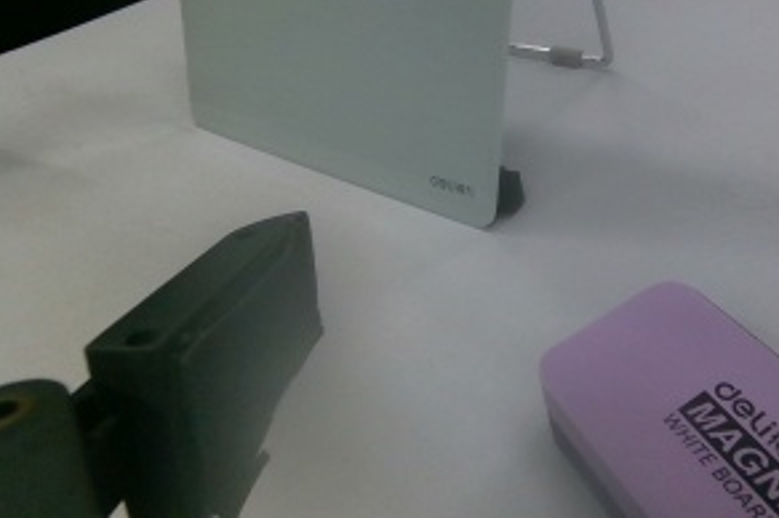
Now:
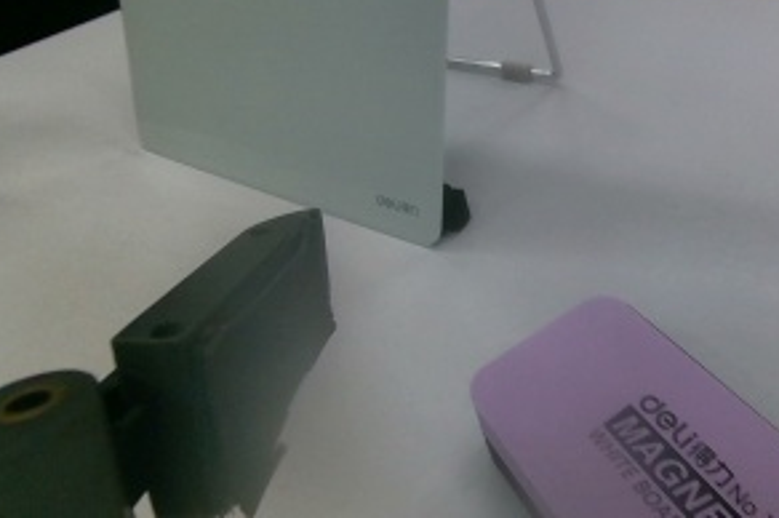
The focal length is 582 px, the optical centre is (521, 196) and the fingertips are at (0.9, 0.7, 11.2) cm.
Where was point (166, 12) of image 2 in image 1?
out of view
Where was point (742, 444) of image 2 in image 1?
out of view
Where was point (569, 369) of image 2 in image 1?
[639, 353]
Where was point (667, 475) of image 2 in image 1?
[747, 463]
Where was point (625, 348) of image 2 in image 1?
[696, 334]
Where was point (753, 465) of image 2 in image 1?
out of view
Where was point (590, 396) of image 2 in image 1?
[662, 381]
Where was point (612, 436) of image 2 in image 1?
[687, 422]
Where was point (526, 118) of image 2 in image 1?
[579, 103]
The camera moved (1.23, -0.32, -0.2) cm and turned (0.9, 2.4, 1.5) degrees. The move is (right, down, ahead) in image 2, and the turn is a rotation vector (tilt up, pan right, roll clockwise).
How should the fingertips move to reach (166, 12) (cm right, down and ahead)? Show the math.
Same point in image 1: out of view, so can't triangulate
Estimated depth ~ 28.4 cm
Right of the camera ~ -17.5 cm
Down from the camera ~ -9.1 cm
From the fingertips = (right, down, depth) - fingertips = (-17.5, -9.1, 28.4) - (0.9, 0.7, 11.2) = (-18.4, -9.8, 17.2) cm
Would the fingertips close on that exact spot? no
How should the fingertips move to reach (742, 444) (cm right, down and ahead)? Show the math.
Same point in image 1: out of view, so can't triangulate
Estimated depth ~ 12.8 cm
Right of the camera = (x - centre x) * depth / focal length = (742 - 521) * 12.8 / 582 = 4.9 cm
Down from the camera = (y - centre y) * depth / focal length = (444 - 196) * 12.8 / 582 = 5.5 cm
From the fingertips = (right, down, depth) - fingertips = (4.9, 5.5, 12.8) - (0.9, 0.7, 11.2) = (4.0, 4.8, 1.6) cm
Would the fingertips close on that exact spot? no
